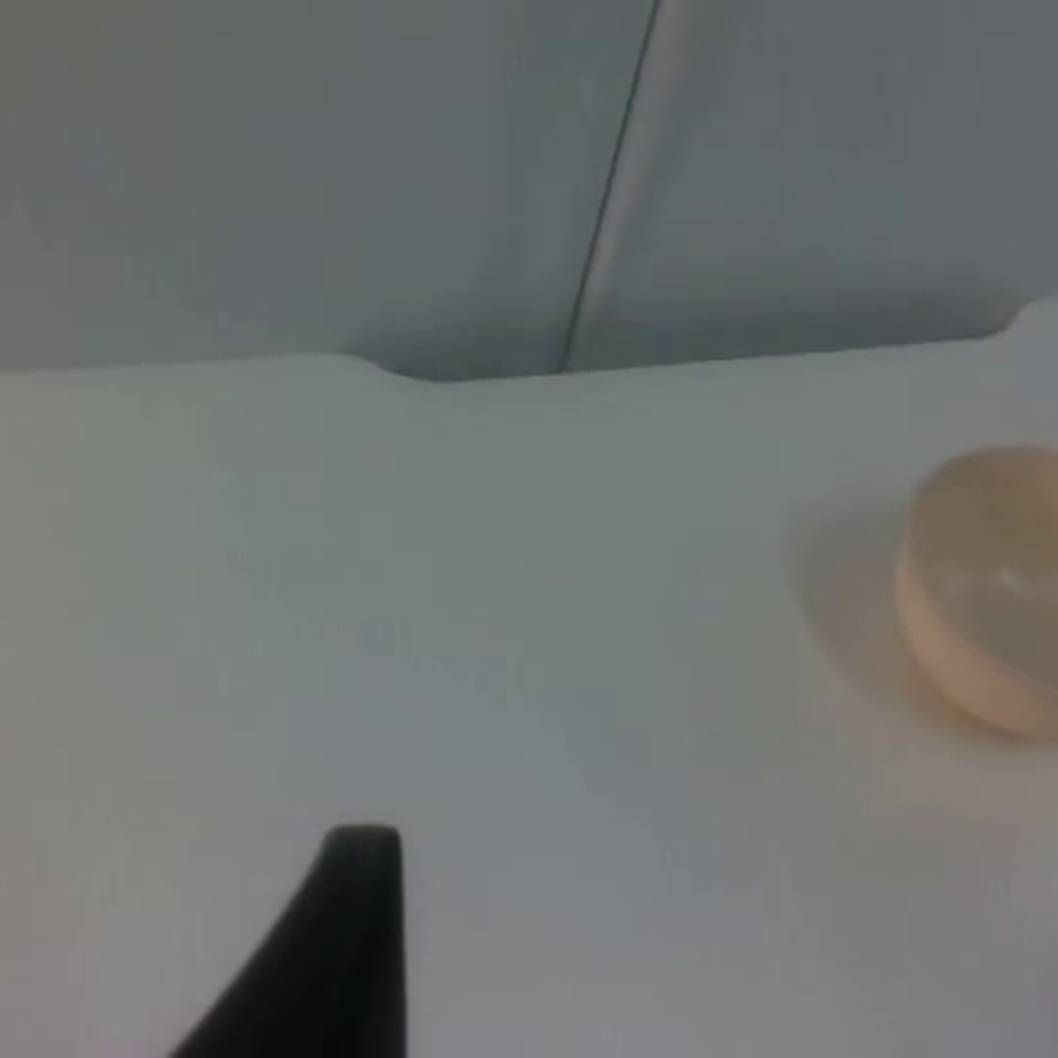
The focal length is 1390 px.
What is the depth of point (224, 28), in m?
0.566
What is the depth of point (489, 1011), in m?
0.516
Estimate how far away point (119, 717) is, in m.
0.574
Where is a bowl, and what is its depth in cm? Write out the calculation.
Location: (1029, 584)
Edges: (1029, 448), (1029, 737)
Apparent size = 737 − 448 = 289 px
True size ≈ 13.5 cm
Depth = focal length × true size / apparent size = 1390 × 13.5 / 289 = 64.9 cm
